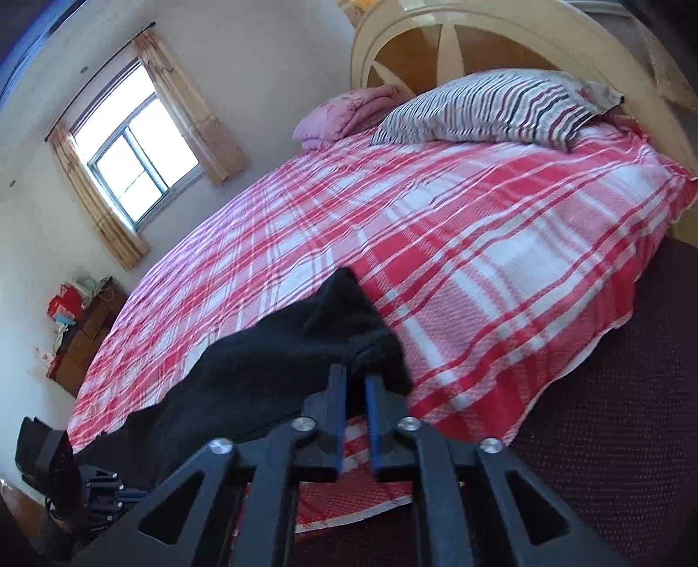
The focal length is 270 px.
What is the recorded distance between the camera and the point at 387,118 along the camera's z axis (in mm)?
638

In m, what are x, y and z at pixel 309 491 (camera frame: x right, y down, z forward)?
(-0.022, 0.105, 0.119)

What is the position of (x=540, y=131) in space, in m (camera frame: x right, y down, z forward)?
(0.244, -0.216, 0.227)

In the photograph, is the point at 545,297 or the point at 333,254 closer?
the point at 545,297

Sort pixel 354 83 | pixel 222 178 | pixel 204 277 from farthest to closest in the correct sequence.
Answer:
pixel 222 178 > pixel 354 83 > pixel 204 277

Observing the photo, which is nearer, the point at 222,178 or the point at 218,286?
the point at 218,286

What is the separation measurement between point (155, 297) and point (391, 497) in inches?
37.75

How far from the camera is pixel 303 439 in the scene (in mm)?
73

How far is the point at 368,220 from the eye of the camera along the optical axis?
0.304 metres

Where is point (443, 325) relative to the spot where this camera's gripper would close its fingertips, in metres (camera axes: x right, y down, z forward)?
(0.048, -0.023, 0.007)

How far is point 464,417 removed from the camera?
0.105 meters

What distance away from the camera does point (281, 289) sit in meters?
0.287

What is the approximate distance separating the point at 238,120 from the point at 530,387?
252.3 cm

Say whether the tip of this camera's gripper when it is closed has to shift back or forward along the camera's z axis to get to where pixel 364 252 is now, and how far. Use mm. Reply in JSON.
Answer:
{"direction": "forward", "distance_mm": 109}

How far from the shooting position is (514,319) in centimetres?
11.4

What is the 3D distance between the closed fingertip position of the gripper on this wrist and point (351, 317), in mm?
36

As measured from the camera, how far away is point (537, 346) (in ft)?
0.348

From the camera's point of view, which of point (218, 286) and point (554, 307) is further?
point (218, 286)

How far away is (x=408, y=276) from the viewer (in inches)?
6.78

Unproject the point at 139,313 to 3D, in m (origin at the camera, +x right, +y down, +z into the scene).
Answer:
(-0.773, 0.050, 0.758)

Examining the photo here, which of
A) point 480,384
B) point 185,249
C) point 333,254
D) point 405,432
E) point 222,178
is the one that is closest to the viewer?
point 405,432

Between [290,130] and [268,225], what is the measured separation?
6.284 ft

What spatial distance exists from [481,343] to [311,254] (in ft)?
0.783

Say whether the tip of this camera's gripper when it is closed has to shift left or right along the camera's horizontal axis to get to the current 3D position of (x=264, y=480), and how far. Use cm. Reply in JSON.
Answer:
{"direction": "left", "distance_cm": 2.3}

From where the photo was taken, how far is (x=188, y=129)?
5.144ft

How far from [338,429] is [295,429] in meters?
0.014

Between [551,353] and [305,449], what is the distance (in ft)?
0.400
